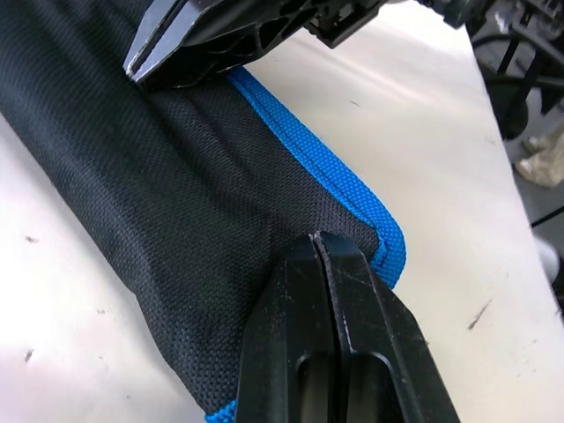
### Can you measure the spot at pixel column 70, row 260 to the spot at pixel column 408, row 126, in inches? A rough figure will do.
about 6 inches

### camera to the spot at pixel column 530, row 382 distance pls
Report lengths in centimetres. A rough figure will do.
about 11 centimetres

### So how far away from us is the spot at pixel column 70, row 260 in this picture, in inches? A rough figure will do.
about 4 inches

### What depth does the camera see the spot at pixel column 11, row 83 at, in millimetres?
about 96 millimetres

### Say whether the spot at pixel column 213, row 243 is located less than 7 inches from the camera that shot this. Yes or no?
yes

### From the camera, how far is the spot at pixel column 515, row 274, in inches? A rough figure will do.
about 5 inches

